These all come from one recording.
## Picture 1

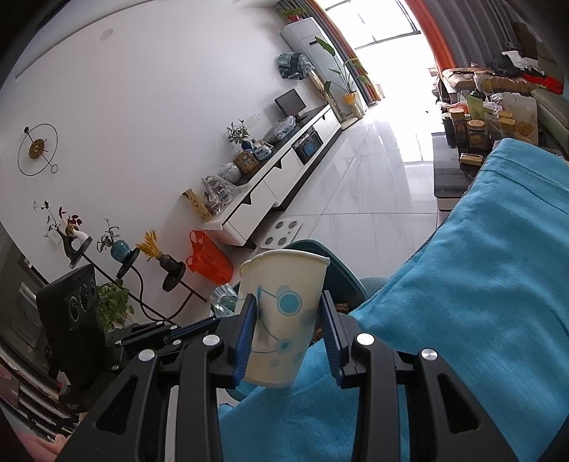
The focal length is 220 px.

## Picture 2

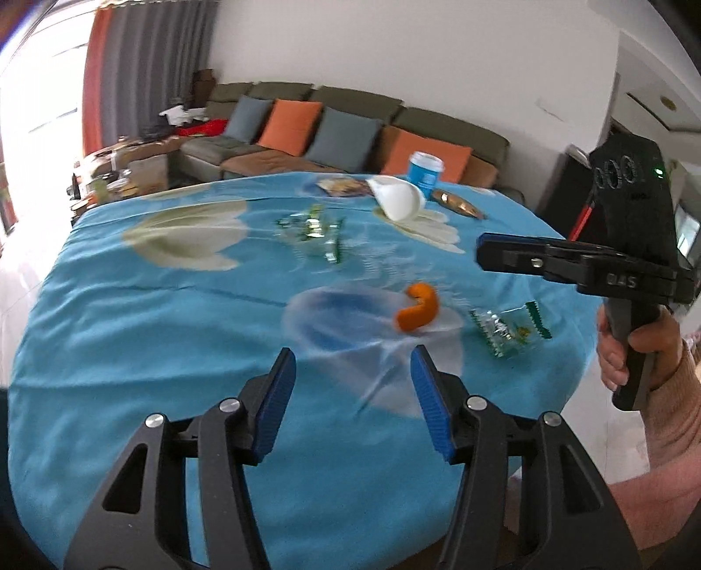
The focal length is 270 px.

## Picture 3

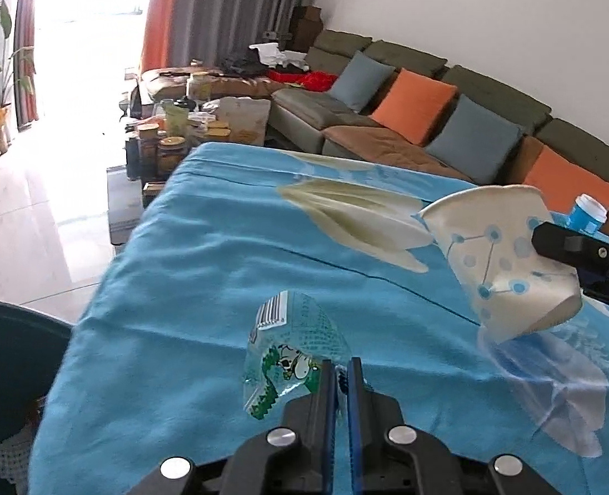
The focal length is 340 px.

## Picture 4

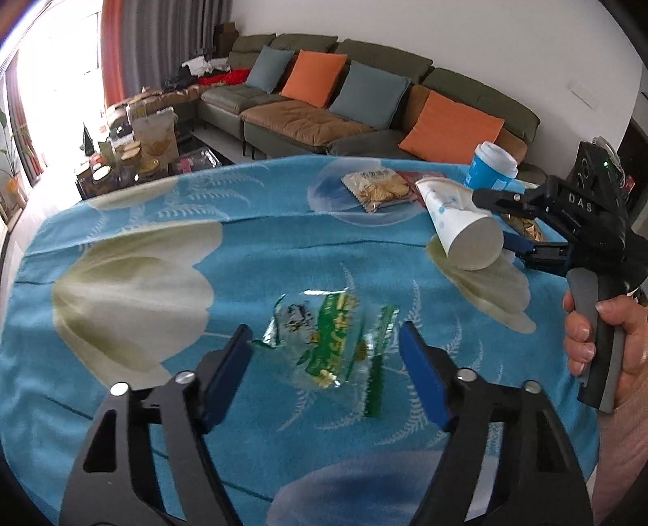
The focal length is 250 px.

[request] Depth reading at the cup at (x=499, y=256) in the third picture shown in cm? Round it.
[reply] about 16 cm
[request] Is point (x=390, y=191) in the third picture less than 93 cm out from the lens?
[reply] yep
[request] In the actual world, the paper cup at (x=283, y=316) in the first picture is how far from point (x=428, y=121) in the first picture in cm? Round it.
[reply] about 247 cm
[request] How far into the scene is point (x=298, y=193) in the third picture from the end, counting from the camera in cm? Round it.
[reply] about 36 cm
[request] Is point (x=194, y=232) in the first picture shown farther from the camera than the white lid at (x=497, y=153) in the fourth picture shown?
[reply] yep
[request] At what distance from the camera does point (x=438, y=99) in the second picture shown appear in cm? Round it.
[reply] about 140 cm
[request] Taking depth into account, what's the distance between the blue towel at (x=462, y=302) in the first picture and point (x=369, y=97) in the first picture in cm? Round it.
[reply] about 356 cm
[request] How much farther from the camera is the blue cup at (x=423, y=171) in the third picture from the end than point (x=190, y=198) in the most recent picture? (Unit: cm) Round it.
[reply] 22 cm
